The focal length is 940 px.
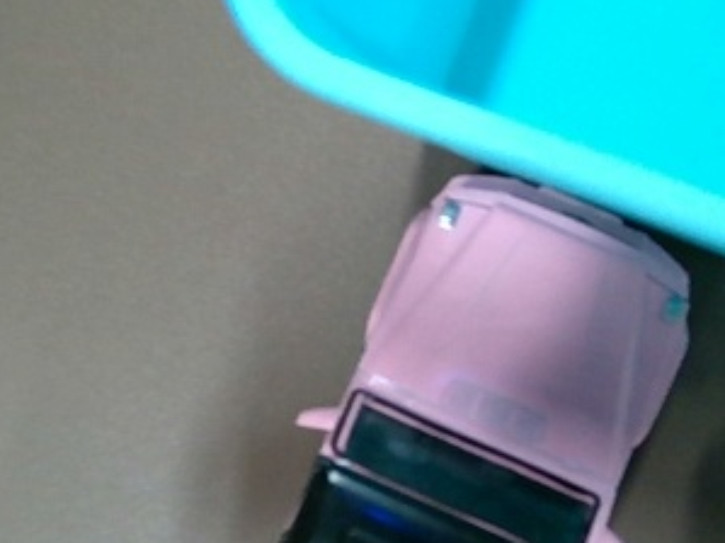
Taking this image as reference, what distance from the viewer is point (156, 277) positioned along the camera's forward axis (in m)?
0.196

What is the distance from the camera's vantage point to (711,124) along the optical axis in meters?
0.176

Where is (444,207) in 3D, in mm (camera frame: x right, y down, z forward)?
(13, -10, 150)

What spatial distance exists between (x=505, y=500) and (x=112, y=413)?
0.097 meters

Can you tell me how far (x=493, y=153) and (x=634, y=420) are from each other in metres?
0.059

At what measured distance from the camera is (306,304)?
0.192 m

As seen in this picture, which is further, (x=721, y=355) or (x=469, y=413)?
(x=721, y=355)

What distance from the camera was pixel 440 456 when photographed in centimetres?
13.7

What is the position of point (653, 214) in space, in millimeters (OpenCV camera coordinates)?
(30, -6, 97)

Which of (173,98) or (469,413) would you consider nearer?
(469,413)

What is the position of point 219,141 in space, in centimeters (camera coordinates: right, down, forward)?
(-2.9, -2.6, 19.4)

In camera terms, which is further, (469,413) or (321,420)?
(321,420)

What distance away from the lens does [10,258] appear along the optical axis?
0.658ft

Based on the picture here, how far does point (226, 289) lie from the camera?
194 millimetres

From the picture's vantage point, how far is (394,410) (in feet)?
0.456

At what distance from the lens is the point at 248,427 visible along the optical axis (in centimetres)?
19.4

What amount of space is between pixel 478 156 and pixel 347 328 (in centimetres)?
9.2

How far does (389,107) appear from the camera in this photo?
103 mm

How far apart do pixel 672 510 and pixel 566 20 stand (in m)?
0.097

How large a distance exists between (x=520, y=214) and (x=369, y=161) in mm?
54

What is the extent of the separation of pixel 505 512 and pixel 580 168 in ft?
0.191
